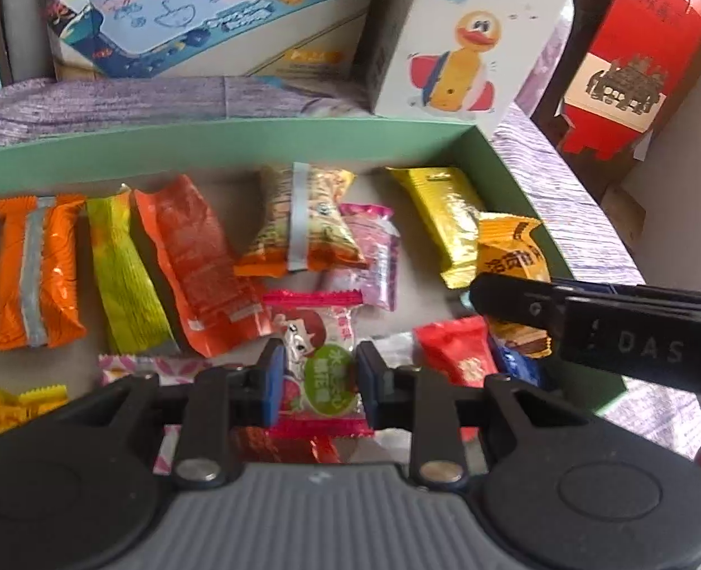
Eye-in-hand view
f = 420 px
Q: Find the distance between the point at (x=152, y=83) and the camera.
(A) 318 mm (B) 1099 mm (C) 591 mm
A: A
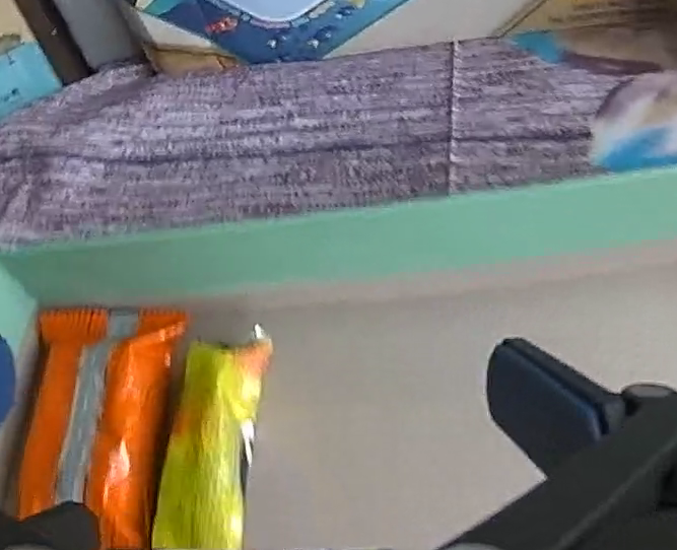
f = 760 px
Q: Find the distance between the point at (x=261, y=100) and the camera.
(A) 386 mm (B) 794 mm
A: A
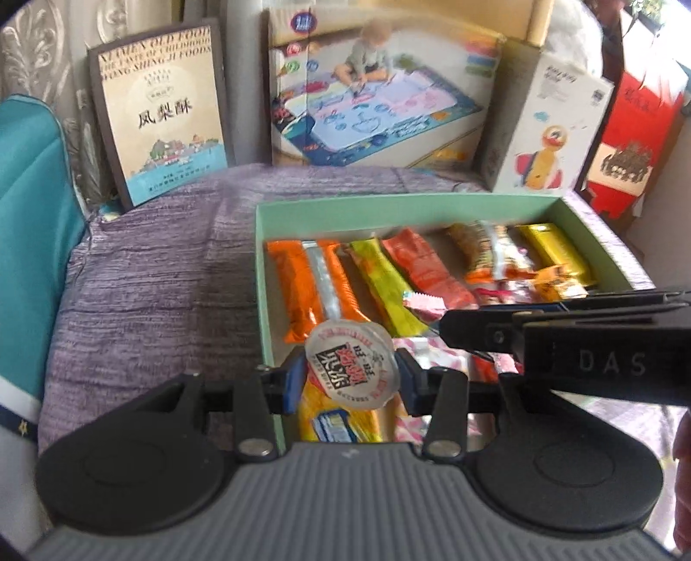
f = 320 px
Q: Find the distance between the point at (x=572, y=87) and the camera.
(A) 564 mm (B) 1112 mm (C) 286 mm (D) 145 mm
A: C
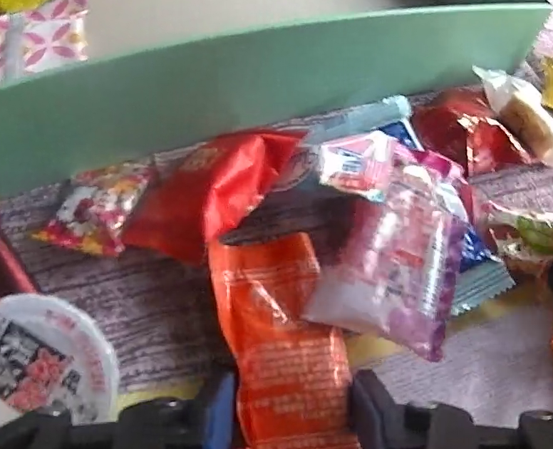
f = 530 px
Q: Find the distance between the point at (x=28, y=437) and the camera.
(A) 39 mm (B) 175 mm (C) 83 mm
A: C
